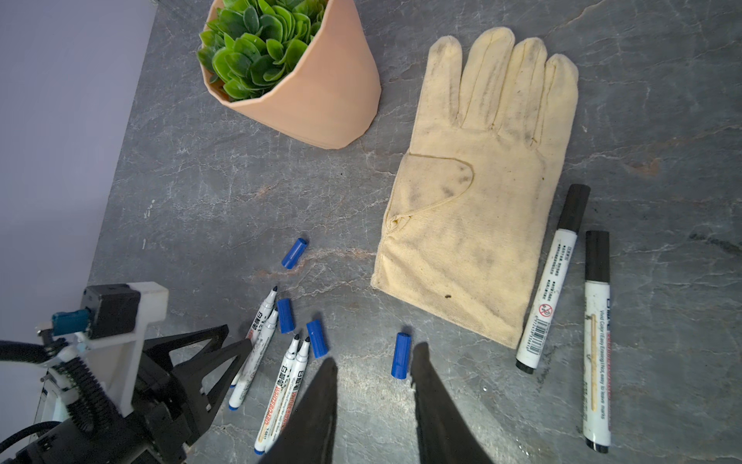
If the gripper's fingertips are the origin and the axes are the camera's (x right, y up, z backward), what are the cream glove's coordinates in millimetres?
(91, 85, -134)
